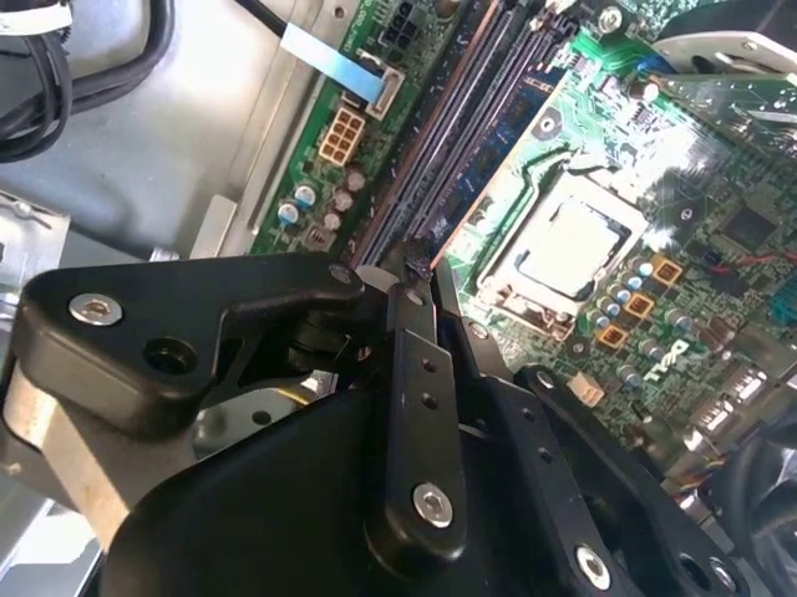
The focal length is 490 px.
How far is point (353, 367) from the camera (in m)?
0.11
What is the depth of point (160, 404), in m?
0.06
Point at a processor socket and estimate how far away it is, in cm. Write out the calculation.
Location: (574, 235)
Endpoints: (512, 317), (607, 190)
Size in pixels = √((607 - 512)² + (317 - 190)²) = 159 px
Actual size ≈ 6.6 cm
Distance from the camera = focal length × actual size / size in pixels = 490 × 6.6 / 159 = 20.3 cm
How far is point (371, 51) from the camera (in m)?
0.17
